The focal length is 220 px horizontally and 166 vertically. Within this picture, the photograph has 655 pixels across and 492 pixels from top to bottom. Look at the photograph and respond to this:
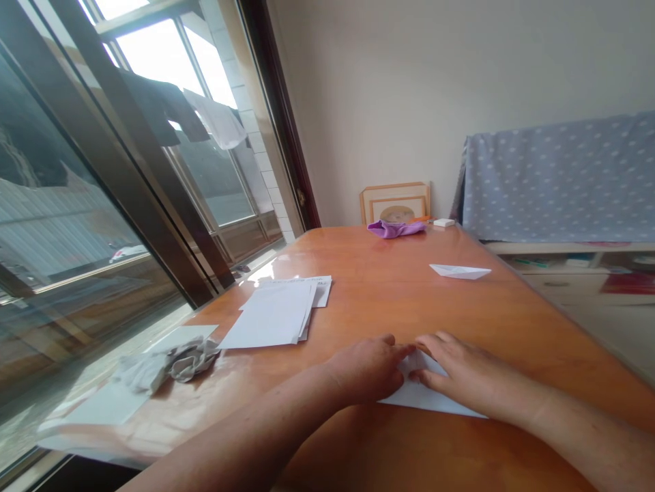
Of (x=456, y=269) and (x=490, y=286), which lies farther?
(x=456, y=269)

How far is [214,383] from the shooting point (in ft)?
1.168

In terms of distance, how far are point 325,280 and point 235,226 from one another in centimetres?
280.5

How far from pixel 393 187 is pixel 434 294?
128.7 centimetres

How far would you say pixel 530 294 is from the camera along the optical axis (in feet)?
1.392

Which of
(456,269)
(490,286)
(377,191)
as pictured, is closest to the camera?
(490,286)

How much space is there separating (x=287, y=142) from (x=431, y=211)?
108.5cm

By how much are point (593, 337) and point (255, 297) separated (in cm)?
66.9

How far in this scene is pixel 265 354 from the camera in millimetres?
391

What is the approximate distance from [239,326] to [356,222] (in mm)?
1335

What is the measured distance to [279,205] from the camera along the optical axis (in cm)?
161.7

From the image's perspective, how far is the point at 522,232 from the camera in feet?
4.017

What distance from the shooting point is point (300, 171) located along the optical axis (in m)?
1.375

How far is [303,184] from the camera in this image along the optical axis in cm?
141.1

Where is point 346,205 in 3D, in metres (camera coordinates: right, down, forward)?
(0.149, -0.396, 1.625)

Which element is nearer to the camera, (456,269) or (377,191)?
(456,269)

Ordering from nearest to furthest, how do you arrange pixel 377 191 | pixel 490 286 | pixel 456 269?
pixel 490 286, pixel 456 269, pixel 377 191

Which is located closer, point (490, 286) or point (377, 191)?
point (490, 286)

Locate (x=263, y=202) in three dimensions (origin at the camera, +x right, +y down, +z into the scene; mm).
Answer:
(-983, -897, 3521)

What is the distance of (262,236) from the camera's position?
375.6cm

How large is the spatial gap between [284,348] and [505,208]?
4.778 feet

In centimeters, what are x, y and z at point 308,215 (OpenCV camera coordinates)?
(-12.5, -27.4, 150.5)

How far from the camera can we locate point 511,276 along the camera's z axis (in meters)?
0.507
